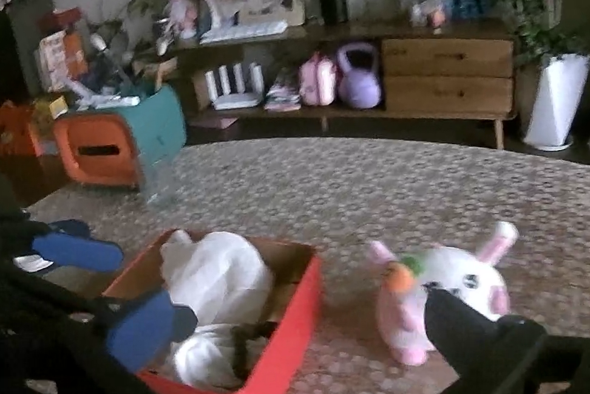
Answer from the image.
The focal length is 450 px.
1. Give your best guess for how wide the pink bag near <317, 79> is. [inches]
about 5.8in
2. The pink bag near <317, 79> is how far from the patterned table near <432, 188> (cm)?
about 124.8cm
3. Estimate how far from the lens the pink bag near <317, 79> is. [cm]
about 176.2cm
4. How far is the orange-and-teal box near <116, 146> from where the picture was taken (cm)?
about 65.5cm
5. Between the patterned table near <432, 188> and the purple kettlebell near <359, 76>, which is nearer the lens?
the patterned table
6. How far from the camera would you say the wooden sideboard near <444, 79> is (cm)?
about 159.1cm
